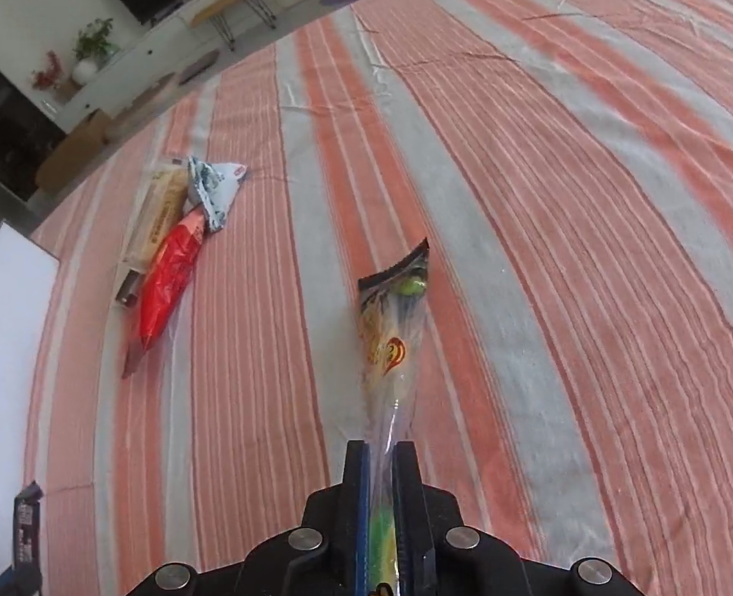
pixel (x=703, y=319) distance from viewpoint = 0.141m
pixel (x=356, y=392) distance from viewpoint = 0.191m
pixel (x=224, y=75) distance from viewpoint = 0.490m
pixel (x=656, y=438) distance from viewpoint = 0.129m
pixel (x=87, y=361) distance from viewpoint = 0.303m
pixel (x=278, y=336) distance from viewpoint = 0.227m
